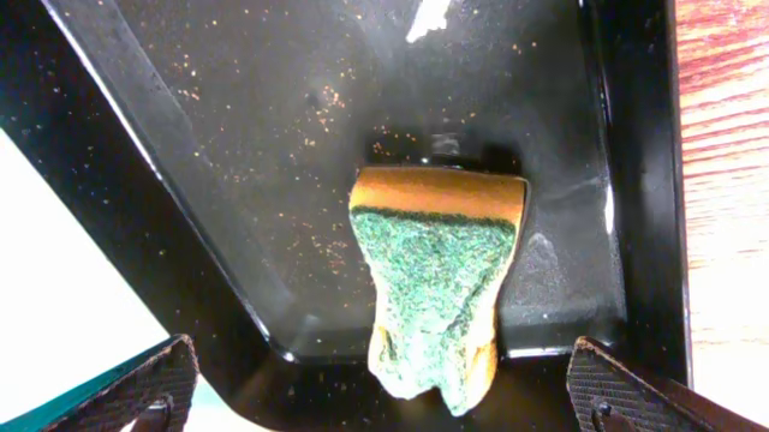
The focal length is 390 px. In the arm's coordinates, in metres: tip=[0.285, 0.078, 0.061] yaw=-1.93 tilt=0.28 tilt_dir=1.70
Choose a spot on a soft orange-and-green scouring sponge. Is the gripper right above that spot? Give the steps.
Soft orange-and-green scouring sponge: pixel (434, 215)
Where the gripper would land: (411, 258)
Gap right in the image: about 0.006 m
Gap up in the image: about 0.016 m
Image right, in the arm's axes = (cos(yaw), sin(yaw)) = (cos(-1.93), sin(-1.93)) = (-0.352, -0.936)
Image up, in the arm's axes = (-sin(yaw), cos(yaw)) = (0.936, -0.352)
Move = gap right * image right + gap up * image up = 0.006 * (-0.352, -0.936) + 0.016 * (0.936, -0.352) = (0.013, -0.011) m
Target = tip + move = (0.285, 0.078) + (0.013, -0.011) = (0.298, 0.067) m
Distance to move = sqrt(0.013^2 + (-0.011)^2) = 0.017 m
Lined up (within 0.02 m)? 0.017 < 0.02, so yes
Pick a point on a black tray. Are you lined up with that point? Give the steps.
Black tray: pixel (209, 204)
Where the gripper would land: (411, 258)
Gap right in the image: about -0.098 m
Gap up in the image: about -0.009 m (measured parallel to the ground, though from here the point appears above the landing spot)
Image right, in the arm's axes = (cos(yaw), sin(yaw)) = (cos(-1.93), sin(-1.93)) = (-0.352, -0.936)
Image up, in the arm's axes = (-sin(yaw), cos(yaw)) = (0.936, -0.352)
Move = gap right * image right + gap up * image up = -0.098 * (-0.352, -0.936) + (-0.009) * (0.936, -0.352) = (0.026, 0.095) m
Target = tip + move = (0.285, 0.078) + (0.026, 0.095) = (0.311, 0.173) m
Distance to move = sqrt(0.026^2 + 0.095^2) = 0.098 m
Lined up (within 0.02 m)? 0.098 >= 0.02, so no
